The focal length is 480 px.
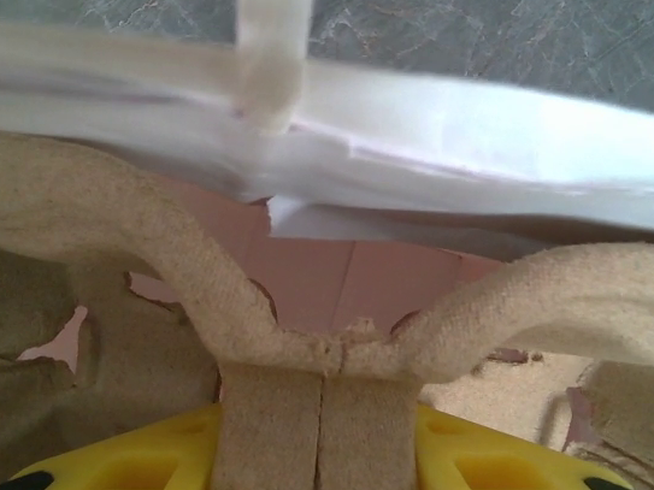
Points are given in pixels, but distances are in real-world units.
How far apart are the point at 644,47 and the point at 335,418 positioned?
0.374 meters

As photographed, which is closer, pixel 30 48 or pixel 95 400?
pixel 95 400

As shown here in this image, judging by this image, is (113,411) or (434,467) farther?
(113,411)

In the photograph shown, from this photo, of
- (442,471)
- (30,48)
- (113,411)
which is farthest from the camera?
(30,48)

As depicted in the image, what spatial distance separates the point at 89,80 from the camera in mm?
271

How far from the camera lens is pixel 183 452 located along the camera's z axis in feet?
0.228

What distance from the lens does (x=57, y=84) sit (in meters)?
0.268

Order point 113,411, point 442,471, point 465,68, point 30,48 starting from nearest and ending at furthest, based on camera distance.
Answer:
1. point 442,471
2. point 113,411
3. point 30,48
4. point 465,68

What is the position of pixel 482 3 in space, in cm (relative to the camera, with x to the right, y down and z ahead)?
(10.0, -15.6, 30.8)

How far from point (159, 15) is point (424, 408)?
0.909ft

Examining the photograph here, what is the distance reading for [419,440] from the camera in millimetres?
73

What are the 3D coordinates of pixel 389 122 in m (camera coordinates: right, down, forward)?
(0.040, -0.078, 0.304)

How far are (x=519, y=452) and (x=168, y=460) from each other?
0.172 ft

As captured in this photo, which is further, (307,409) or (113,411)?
(113,411)

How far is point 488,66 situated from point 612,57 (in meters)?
0.090

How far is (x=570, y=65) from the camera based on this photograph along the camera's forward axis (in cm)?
32.1

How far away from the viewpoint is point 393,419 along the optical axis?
7.0cm

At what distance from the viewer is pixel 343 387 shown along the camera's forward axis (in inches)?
2.80

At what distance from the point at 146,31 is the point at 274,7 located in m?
0.077

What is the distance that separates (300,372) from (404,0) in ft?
0.954

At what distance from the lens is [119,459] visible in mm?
69

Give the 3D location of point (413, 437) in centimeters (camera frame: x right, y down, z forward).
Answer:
(1.3, 2.8, 7.0)

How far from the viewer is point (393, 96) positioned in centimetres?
30.5
